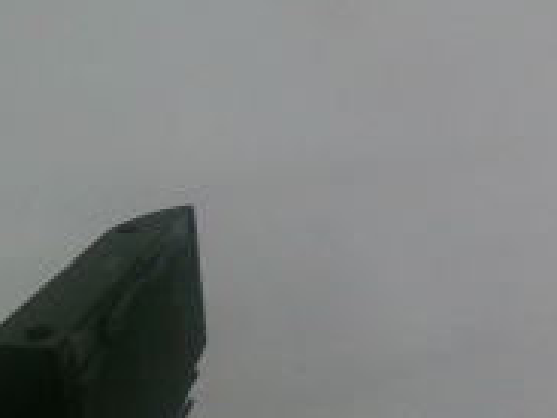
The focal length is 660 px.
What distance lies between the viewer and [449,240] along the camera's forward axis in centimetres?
17.9

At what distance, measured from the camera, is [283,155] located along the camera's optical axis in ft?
0.648

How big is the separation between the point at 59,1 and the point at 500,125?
0.502 feet

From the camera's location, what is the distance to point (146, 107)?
208 mm

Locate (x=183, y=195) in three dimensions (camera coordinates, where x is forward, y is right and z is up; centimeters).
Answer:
(18.8, -2.5, 0.4)

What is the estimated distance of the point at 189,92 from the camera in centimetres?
21.3

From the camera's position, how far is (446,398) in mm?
152

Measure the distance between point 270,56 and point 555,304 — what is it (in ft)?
0.401

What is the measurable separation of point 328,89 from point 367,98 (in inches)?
0.51

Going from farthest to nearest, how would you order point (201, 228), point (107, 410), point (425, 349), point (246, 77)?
point (246, 77), point (201, 228), point (425, 349), point (107, 410)

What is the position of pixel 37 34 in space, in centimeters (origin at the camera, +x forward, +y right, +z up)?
(22.6, -7.5, 5.5)

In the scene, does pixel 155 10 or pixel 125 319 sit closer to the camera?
pixel 125 319

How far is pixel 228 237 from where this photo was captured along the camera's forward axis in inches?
7.08

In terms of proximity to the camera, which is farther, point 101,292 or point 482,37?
point 482,37

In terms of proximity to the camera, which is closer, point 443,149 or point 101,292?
point 101,292

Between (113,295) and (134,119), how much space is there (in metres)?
0.136

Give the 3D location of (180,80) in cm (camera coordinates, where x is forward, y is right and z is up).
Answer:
(21.6, -3.0, 4.0)

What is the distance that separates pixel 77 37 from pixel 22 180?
59mm

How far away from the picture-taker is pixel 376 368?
15.7 centimetres

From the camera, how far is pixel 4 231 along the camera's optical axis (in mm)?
180

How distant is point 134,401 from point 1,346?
17 millimetres

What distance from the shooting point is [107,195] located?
0.188 meters

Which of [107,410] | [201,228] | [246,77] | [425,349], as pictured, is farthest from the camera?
[246,77]
